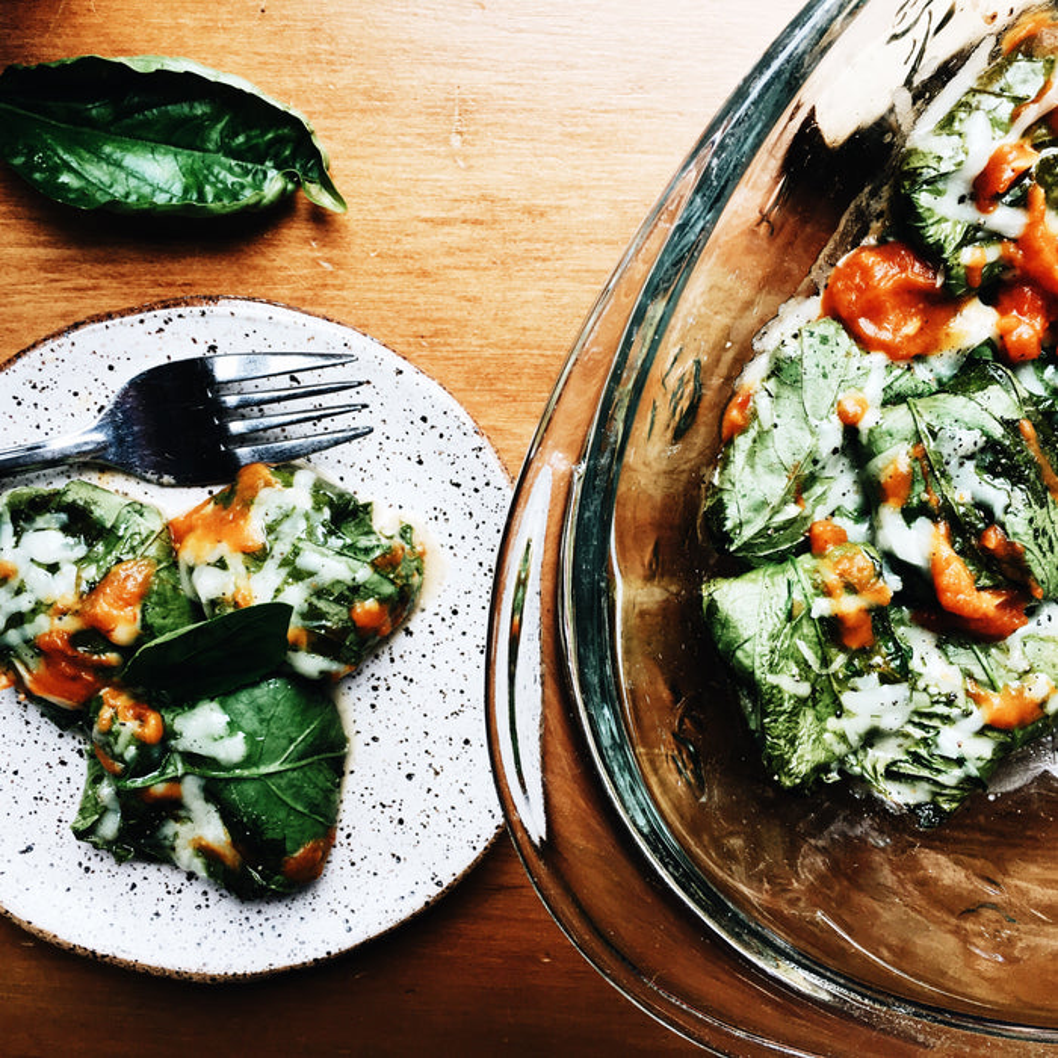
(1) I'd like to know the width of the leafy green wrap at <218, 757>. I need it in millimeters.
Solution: About 55 millimeters.
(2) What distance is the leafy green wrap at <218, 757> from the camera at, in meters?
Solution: Its depth is about 0.284 meters.
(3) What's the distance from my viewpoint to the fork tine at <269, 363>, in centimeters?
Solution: That's 28.6 centimeters.
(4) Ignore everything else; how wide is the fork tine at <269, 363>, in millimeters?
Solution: Roughly 4 millimeters.
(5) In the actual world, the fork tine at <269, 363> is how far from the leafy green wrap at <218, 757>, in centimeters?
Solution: Close to 8.0 centimeters.
